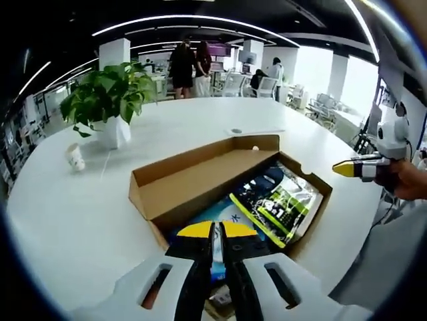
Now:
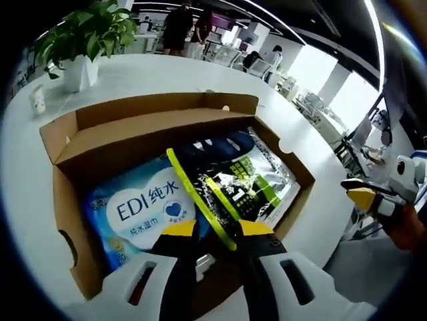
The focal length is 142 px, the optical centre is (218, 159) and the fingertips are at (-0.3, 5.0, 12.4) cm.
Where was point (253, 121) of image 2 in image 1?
[279, 155]
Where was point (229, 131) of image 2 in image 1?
[263, 169]
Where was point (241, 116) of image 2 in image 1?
[270, 155]
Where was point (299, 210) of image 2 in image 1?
[321, 214]
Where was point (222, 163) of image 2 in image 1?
[265, 195]
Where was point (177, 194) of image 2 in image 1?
[241, 222]
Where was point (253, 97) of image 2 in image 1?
[275, 136]
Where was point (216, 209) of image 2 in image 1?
[268, 225]
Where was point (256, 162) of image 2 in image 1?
[287, 188]
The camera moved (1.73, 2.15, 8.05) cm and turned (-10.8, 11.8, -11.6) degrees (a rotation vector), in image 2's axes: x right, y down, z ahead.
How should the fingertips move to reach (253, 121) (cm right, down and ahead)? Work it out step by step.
In image 1: (279, 155)
Lens distortion: too large to triangulate
Depth: about 24.1 cm
Right of the camera: about 6.2 cm
Down from the camera: about -6.8 cm
From the fingertips = (right, down, depth) - fingertips = (6.2, -6.8, 24.1) - (-0.3, 5.0, 12.4) = (6.5, -11.8, 11.7) cm
Between the fingers? no
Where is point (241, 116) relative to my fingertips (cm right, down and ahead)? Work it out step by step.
In image 1: (270, 155)
Lens distortion: too large to triangulate
Depth: about 22.7 cm
Right of the camera: about 3.7 cm
Down from the camera: about -7.3 cm
From the fingertips = (right, down, depth) - fingertips = (3.7, -7.3, 22.7) - (-0.3, 5.0, 12.4) = (4.0, -12.3, 10.3) cm
Between the fingers? no
